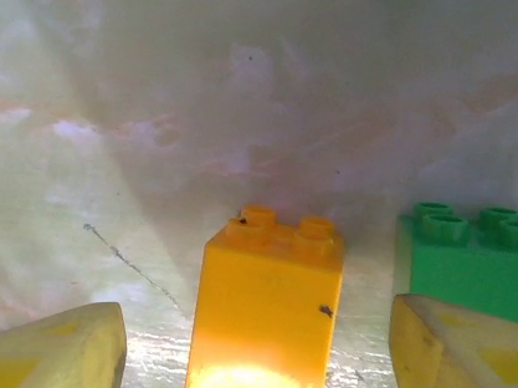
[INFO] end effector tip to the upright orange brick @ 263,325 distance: 1.7 centimetres
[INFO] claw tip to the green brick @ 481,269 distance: 4.7 centimetres
